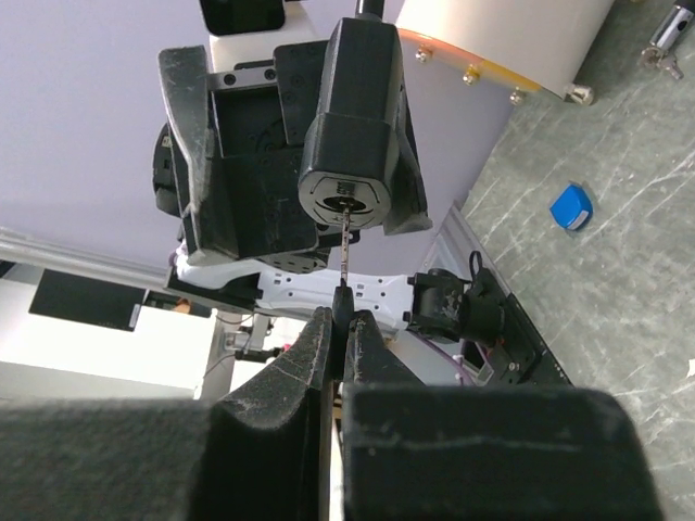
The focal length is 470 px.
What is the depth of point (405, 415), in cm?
3.2
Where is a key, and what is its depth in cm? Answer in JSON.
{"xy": [667, 64], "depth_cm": 49.6}
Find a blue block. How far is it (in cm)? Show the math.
Pixel: (570, 208)
Edges: (558, 223), (587, 194)
Size in the image = √((587 - 558)² + (223 - 194)²) = 41 px
Actual size ≈ 4.7 cm
Depth = focal length × actual size / size in the image = 470 × 4.7 / 41 = 53.9 cm
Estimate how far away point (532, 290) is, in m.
0.620
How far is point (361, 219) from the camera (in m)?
0.158
